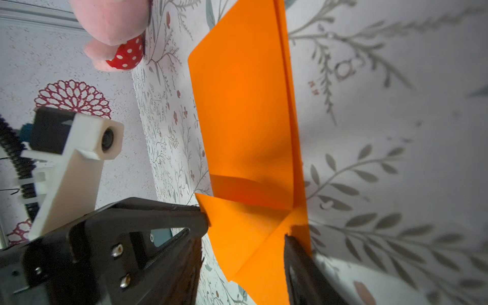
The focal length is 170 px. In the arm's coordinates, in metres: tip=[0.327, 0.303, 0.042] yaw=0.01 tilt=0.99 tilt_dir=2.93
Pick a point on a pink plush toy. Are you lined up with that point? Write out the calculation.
Pink plush toy: pixel (114, 20)
Where the gripper would land if lowered straight down: (268, 229)
Gap right in the image ≈ -0.222 m
Gap up in the image ≈ 0.157 m
Image right, in the arm's axes = (cos(yaw), sin(yaw)) = (cos(0.01), sin(0.01)) = (1.000, 0.010)
Image up, in the arm's axes = (-sin(yaw), cos(yaw)) = (-0.010, 1.000)
Move = gap right * image right + gap up * image up = -0.222 * (1.000, 0.010) + 0.157 * (-0.010, 1.000) = (-0.224, 0.155) m
New position = tip + move = (0.327, 0.303) + (-0.224, 0.155) = (0.103, 0.458) m
Length of the move = sqrt((-0.224)^2 + 0.155^2) = 0.272 m
Lined up (within 0.02 m)? 0.272 >= 0.02, so no
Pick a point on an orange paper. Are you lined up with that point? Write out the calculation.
Orange paper: pixel (239, 64)
Where the gripper would land if lowered straight down: (268, 229)
Gap right in the image ≈ -0.029 m
Gap up in the image ≈ 0.091 m
Image right, in the arm's axes = (cos(yaw), sin(yaw)) = (cos(0.01), sin(0.01)) = (1.000, 0.010)
Image up, in the arm's axes = (-sin(yaw), cos(yaw)) = (-0.010, 1.000)
Move = gap right * image right + gap up * image up = -0.029 * (1.000, 0.010) + 0.091 * (-0.010, 1.000) = (-0.030, 0.091) m
New position = tip + move = (0.327, 0.303) + (-0.030, 0.091) = (0.297, 0.394) m
Length of the move = sqrt((-0.030)^2 + 0.091^2) = 0.096 m
Lined up (within 0.02 m)? 0.096 >= 0.02, so no
